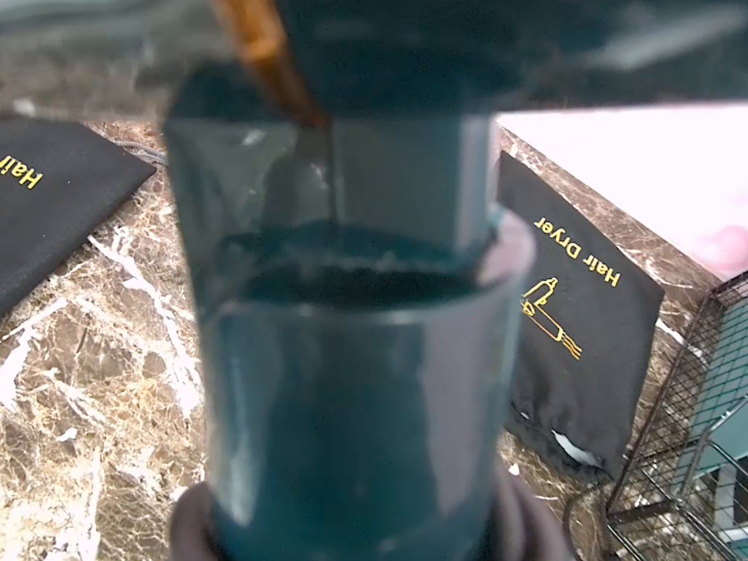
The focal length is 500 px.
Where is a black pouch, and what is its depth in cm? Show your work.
Pixel: (589, 300)
Edge pixels: (579, 212), (588, 481)
Size in the image = sqrt((588 - 579)^2 + (481 - 212)^2) = 269 px
Physical size: about 24.1 cm
Distance = focal length * physical size / size in the image = 500 * 24.1 / 269 = 44.8 cm
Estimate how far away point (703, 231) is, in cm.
58.0
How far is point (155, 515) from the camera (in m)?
0.292
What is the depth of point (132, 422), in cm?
31.5
